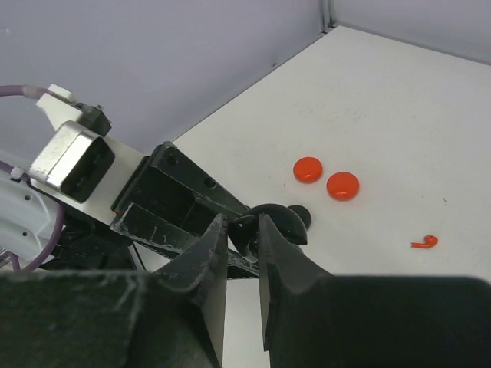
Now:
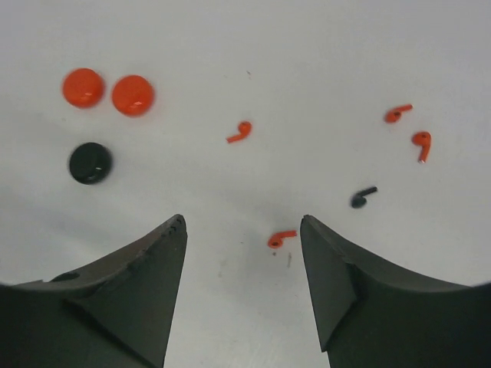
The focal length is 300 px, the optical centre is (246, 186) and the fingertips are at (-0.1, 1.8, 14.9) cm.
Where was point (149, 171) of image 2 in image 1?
[337, 241]
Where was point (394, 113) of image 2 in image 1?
out of view
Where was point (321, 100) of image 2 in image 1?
out of view
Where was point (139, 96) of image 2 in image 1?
[346, 188]
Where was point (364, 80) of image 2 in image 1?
out of view
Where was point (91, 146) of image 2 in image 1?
[300, 208]
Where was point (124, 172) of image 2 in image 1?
[318, 234]
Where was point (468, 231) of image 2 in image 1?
out of view
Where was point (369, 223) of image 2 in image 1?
out of view
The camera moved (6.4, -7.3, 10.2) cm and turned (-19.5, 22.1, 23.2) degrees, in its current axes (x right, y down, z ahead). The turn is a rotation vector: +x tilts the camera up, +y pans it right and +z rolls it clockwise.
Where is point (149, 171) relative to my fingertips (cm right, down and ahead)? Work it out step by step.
Match in image 1: (337, 241)
Lens distortion: small
With the camera's turn undone = (337, 241) rotated by (19.5, -22.1, -23.2) degrees = (214, 123)
Disparity in x = 214 − 149 = 65 px
Pixels from centre = 214 − 246 = -32 px
Depth = (focal length × move right − pixels from centre × move ahead) ÷ disparity = (300 × 6.4 − (-32) × 10.2) ÷ 65 = (1920 − (-326.4)) ÷ 65 = 2246.4 ÷ 65 = 34.6 cm
Right of the camera = (x − centre x) × depth ÷ focal length = (149 − 246) × 34.6 ÷ 300 = -11.2 cm
Down from the camera = (y − centre y) × depth ÷ focal length = (171 − 186) × 34.6 ÷ 300 = -1.7 cm
From the fingertips = (right, down, depth) − fingertips = (-11.2, -1.7, 34.6) − (-0.1, 1.8, 14.9) = (-11.1, -3.5, 19.7) cm
Is that point where the fingertips would close? no
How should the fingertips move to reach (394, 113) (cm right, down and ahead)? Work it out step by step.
Match in image 1: out of view, so can't triangulate
Estimated depth ≈ 31.1 cm
Right of the camera ≈ 15.5 cm
Down from the camera ≈ -7.6 cm
From the fingertips = (right, down, depth) − fingertips = (15.5, -7.6, 31.1) − (-0.1, 1.8, 14.9) = (15.6, -9.4, 16.2) cm
Is that point where the fingertips would close? no
